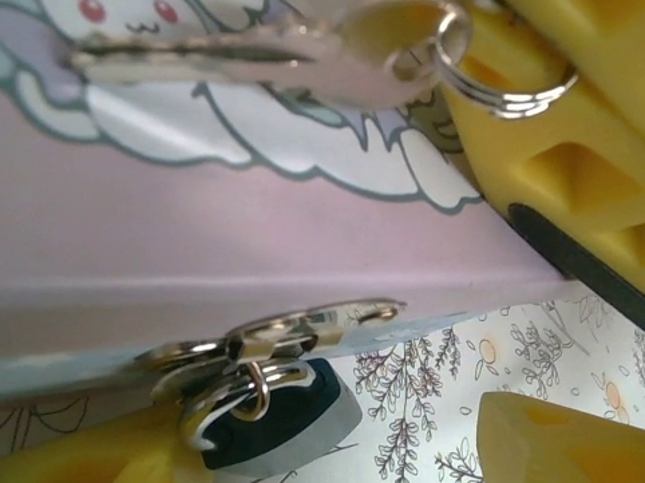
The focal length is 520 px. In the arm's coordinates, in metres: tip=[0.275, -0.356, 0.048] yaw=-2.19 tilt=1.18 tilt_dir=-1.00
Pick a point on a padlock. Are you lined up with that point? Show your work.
Padlock: at (293, 406)
Where the gripper would land if it went straight down: (349, 416)
Error right in the picture ≈ -0.014 m
Error up in the picture ≈ -0.001 m
Picture right, in the arm's axes = (cos(yaw), sin(yaw)) = (cos(-2.19), sin(-2.19)) = (-0.580, -0.814)
Picture up, in the arm's axes = (-sin(yaw), cos(yaw)) = (0.814, -0.580)
Move = error right * picture right + error up * picture up = -0.014 * (-0.580, -0.814) + (-0.001) * (0.814, -0.580) = (0.007, 0.012) m
Target = tip + move = (0.275, -0.356) + (0.007, 0.012) = (0.282, -0.344) m
Distance to move = sqrt(0.007^2 + 0.012^2) = 0.014 m
Lined up (within 0.02 m)? 0.014 < 0.02, so yes
